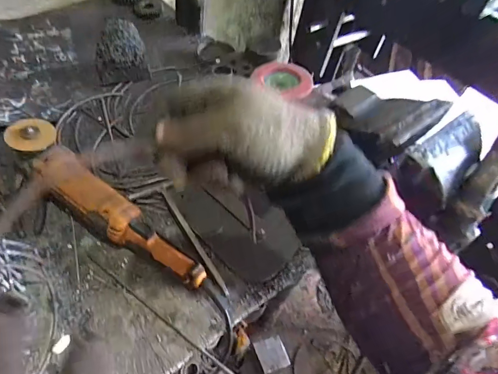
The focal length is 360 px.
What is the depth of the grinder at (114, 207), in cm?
52.9
